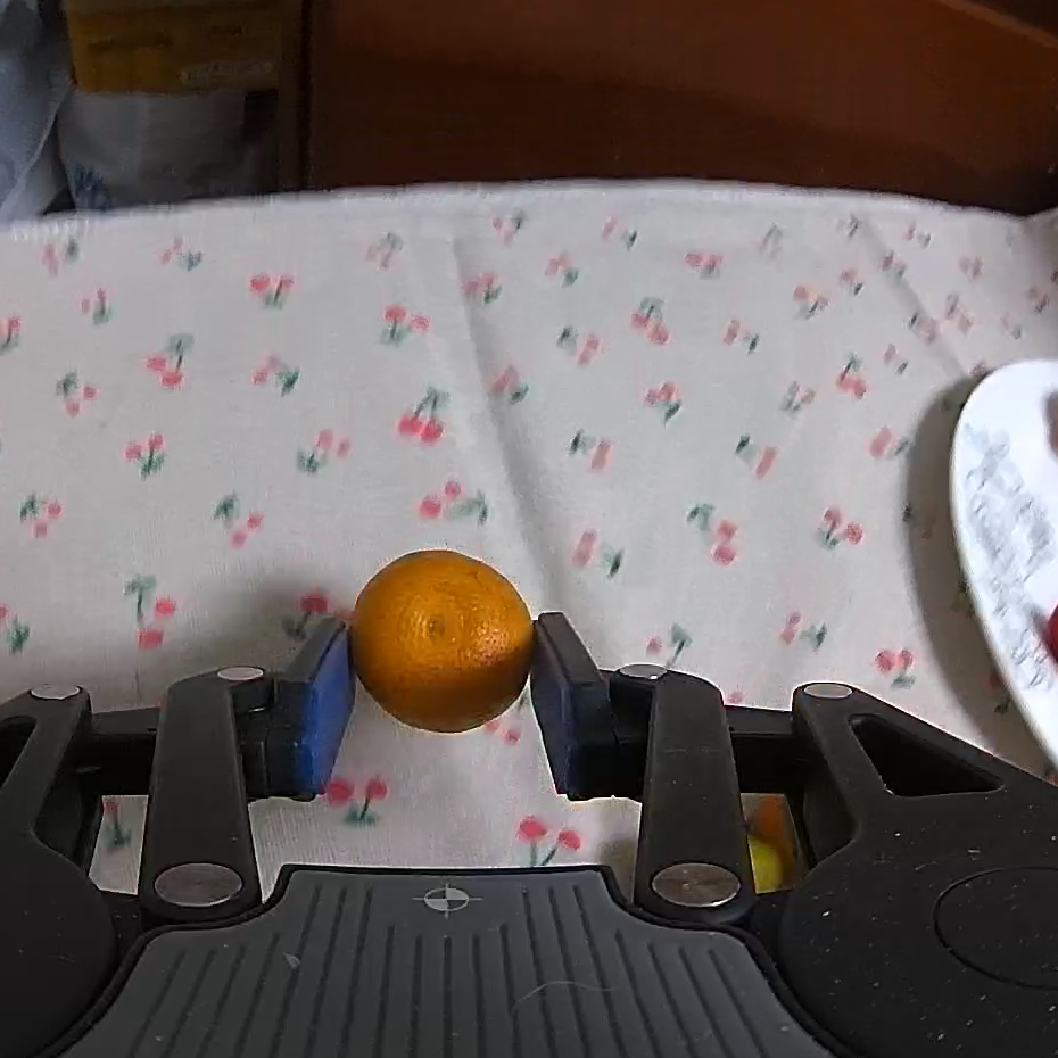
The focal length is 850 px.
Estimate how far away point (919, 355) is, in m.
0.294
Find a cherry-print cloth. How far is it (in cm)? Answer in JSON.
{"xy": [108, 454], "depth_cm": 22.2}
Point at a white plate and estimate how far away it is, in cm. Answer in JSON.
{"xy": [1044, 527], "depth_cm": 24.7}
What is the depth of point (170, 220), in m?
0.275
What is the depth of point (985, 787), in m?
0.070
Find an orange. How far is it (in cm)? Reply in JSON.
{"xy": [444, 634], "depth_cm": 13.7}
